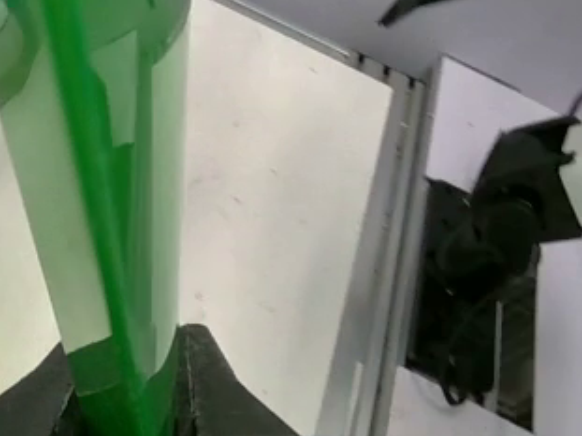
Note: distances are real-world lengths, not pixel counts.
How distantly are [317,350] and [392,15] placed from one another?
0.902 feet

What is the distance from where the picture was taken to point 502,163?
1.803 ft

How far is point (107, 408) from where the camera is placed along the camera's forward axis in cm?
9.6

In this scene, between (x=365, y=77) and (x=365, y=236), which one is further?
(x=365, y=77)

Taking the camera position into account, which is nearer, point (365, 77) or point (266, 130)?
point (266, 130)

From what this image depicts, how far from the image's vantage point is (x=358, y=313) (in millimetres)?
574

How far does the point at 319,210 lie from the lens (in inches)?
24.29

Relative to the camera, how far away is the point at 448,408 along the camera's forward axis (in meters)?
0.55

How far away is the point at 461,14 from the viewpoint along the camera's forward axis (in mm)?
784

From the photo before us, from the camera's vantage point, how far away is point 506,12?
776 mm

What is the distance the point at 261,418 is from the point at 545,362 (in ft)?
1.91

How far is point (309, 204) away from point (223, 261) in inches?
4.18

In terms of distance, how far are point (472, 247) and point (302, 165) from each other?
15.5 cm

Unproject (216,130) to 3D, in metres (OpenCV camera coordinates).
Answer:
(-0.064, -0.074, 0.622)

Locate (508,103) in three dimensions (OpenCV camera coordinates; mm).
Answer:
(224, -119, 823)

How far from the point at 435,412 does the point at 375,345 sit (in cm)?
6.4

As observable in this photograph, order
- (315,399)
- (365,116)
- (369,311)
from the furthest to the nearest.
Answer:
1. (365,116)
2. (369,311)
3. (315,399)

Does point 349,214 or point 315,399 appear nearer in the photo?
point 315,399

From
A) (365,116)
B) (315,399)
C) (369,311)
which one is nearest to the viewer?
(315,399)

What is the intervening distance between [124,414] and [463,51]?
0.77 metres

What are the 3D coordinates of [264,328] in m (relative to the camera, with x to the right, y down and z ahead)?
(-0.020, 0.079, 0.525)

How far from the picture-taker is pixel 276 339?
0.52m

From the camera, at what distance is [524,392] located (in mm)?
602
